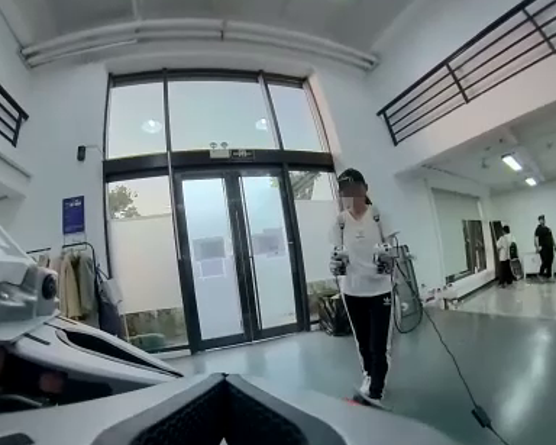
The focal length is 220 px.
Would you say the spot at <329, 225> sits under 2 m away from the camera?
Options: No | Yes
No
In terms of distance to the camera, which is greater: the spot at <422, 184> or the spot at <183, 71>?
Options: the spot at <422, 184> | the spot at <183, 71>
the spot at <422, 184>
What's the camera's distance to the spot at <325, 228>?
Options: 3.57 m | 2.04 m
3.57 m
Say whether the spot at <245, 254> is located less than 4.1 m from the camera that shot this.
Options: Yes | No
Yes
